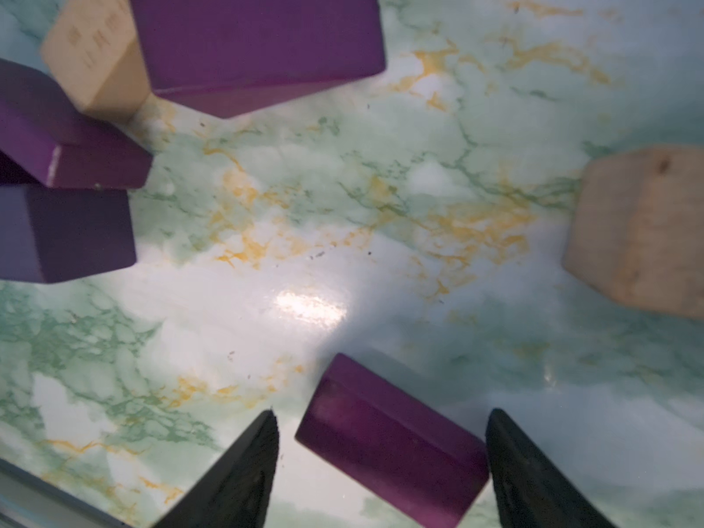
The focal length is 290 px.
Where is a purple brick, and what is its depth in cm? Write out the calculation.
Location: (376, 433)
Edge pixels: (313, 396), (476, 497)
Span in the image = √((476 - 313)² + (497 - 396)²) = 192 px
Actual span ≈ 5.7 cm
Depth = focal length · actual span / span in the image = 290 · 5.7 / 192 = 8.6 cm
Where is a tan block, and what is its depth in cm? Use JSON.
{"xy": [676, 233], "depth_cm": 6.0}
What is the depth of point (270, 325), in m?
0.115
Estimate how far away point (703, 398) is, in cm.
8.9
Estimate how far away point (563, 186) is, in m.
0.087
